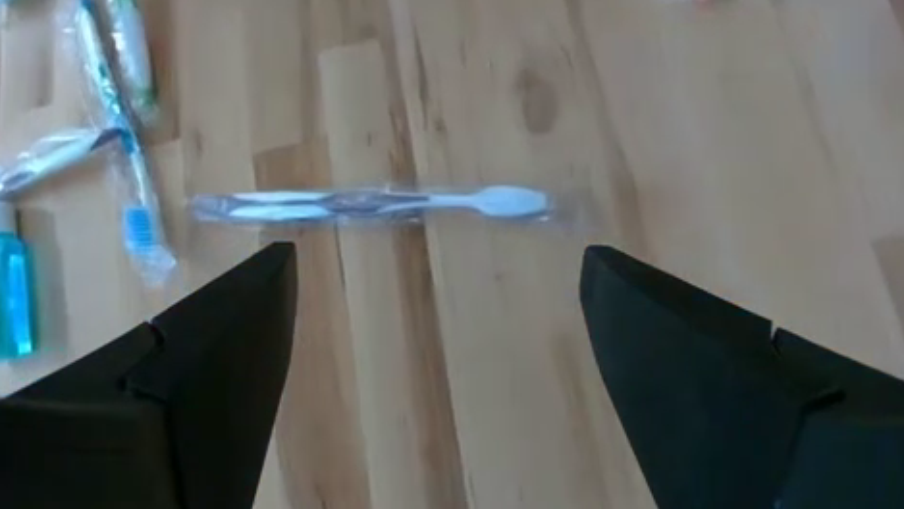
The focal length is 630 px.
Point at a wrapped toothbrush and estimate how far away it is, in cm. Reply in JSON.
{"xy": [374, 209], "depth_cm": 31.1}
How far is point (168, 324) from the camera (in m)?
0.076
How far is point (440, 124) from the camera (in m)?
0.316
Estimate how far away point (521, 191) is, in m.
0.289
